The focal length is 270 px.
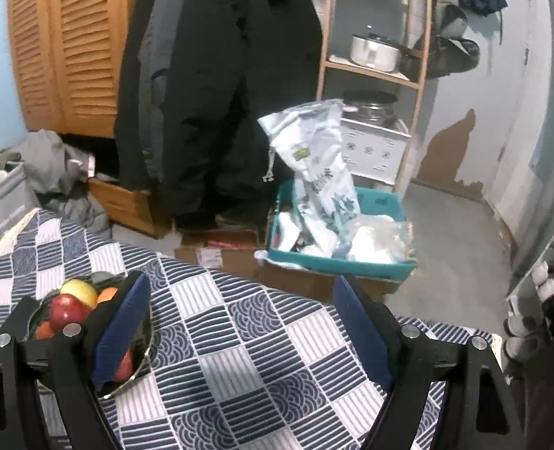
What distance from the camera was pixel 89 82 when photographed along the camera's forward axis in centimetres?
60.6

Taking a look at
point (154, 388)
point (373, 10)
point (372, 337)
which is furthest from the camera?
point (373, 10)

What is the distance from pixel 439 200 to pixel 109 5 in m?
1.87

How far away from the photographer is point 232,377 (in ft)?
1.13

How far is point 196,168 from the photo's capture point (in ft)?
2.03

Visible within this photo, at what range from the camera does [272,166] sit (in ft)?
2.04

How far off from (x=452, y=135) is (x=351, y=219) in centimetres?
127.4

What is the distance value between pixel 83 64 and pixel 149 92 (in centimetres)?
36.0

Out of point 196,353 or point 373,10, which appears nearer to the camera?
point 196,353

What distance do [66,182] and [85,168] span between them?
14.4 centimetres

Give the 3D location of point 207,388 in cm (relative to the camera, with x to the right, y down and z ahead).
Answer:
(-9.0, 23.5, 32.2)

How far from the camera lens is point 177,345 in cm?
35.8

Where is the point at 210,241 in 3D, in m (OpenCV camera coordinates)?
(-0.222, 0.056, 0.887)

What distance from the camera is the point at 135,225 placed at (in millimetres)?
962

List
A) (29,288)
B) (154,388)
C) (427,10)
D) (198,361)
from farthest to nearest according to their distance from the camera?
(427,10) > (29,288) > (198,361) > (154,388)

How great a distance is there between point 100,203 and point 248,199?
68.4cm

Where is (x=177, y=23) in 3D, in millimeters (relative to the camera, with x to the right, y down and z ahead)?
(-206, -442, 438)

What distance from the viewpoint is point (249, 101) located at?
0.56m

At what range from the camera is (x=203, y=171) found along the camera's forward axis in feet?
2.12

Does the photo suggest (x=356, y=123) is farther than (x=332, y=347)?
Yes

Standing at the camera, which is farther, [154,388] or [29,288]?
[29,288]

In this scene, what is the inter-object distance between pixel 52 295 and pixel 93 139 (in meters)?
0.81

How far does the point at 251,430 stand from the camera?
11.58 inches
